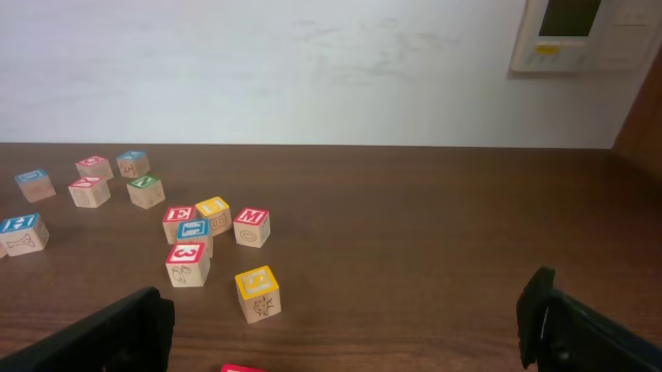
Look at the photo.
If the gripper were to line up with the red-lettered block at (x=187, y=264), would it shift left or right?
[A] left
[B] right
A
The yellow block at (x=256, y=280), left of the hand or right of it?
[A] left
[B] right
A
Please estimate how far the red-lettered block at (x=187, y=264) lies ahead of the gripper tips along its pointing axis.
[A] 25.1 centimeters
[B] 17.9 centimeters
B
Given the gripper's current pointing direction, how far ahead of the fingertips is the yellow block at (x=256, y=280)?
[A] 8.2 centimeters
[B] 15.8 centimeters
B
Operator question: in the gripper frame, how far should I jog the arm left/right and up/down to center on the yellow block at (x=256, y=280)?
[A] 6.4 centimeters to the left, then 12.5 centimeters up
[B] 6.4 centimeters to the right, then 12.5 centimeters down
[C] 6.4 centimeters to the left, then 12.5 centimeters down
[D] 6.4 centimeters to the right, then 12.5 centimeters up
C
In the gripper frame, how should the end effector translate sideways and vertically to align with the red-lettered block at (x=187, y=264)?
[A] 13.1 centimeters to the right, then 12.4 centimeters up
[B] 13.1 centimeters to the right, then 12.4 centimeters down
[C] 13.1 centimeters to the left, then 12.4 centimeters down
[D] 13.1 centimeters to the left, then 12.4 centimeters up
C
